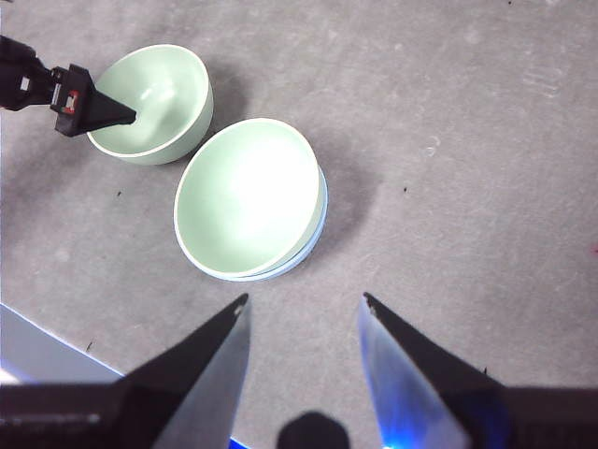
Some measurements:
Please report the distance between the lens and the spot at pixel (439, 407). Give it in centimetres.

The distance between the lens and the spot at pixel (439, 407) is 7.5 cm.

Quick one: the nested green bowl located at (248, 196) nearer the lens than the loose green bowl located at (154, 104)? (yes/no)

Yes

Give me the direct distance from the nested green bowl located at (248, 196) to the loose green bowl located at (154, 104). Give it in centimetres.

As the crow flies, the nested green bowl located at (248, 196) to the loose green bowl located at (154, 104) is 17.4 cm.

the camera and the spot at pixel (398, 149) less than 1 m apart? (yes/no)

Yes

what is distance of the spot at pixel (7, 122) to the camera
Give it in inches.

The depth of the spot at pixel (7, 122) is 21.0 in.

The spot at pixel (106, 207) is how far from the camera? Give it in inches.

In this image, the depth of the spot at pixel (106, 207) is roughly 17.8 in.

